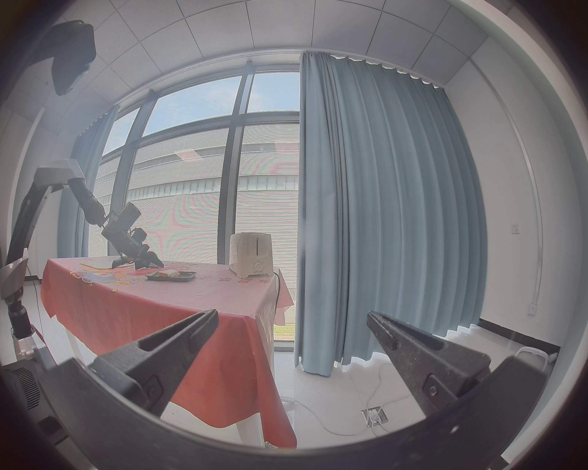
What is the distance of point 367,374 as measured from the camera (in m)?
0.820

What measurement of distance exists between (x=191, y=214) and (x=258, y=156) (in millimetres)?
744

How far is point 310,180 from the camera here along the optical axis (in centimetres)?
96.5

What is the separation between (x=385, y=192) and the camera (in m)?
1.004

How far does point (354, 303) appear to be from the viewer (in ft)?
3.127

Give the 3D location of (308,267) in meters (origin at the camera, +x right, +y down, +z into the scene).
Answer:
(0.083, 0.189, 0.938)

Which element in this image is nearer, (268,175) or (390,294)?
(390,294)

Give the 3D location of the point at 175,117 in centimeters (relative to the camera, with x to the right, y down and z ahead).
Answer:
(-134.7, -133.9, 128.6)

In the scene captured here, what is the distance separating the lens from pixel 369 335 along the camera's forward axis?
3.126 feet

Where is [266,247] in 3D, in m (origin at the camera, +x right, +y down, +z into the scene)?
(-0.104, 0.043, 0.588)

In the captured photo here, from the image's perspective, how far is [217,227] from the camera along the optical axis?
1.121 meters

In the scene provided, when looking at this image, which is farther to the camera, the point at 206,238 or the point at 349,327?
the point at 206,238

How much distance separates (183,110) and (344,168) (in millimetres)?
1882

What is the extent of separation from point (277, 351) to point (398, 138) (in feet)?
6.448

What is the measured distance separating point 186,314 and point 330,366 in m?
1.063

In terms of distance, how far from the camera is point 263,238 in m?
0.584

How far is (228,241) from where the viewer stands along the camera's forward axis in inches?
44.82

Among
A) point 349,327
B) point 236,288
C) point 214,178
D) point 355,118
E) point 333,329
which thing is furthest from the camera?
point 214,178

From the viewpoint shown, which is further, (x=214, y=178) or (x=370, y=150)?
(x=214, y=178)

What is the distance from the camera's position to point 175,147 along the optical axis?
49.75 inches

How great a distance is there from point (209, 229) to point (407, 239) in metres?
1.509

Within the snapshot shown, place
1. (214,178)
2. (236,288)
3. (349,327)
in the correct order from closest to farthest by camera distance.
(236,288)
(349,327)
(214,178)

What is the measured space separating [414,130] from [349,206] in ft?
3.238
